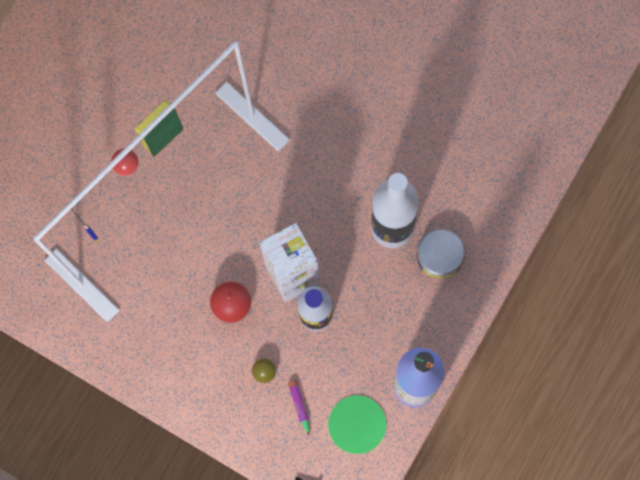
In the depth comparison of the spot at pixel x=407, y=134 and the ball at x=126, y=163, the closer one is the ball at x=126, y=163.
In camera coordinates, the bottle at x=394, y=211 has a depth of 2.3m.
The marker at x=299, y=405 lies at roughly 2.4m from the camera.
The straight-line distance between the marker at x=299, y=405 and the bottle at x=394, y=211 is 0.4m.
Relative to the camera, the can at x=441, y=253 sits at a depth of 2.4m.
Depth comparison of the spot at pixel x=489, y=421 and the spot at pixel x=239, y=305: the farther is the spot at pixel x=489, y=421.
The spot at pixel x=203, y=192 sits 2.5m from the camera.
Relative to the camera, the spot at pixel x=352, y=401 sits at a depth of 2.4m.
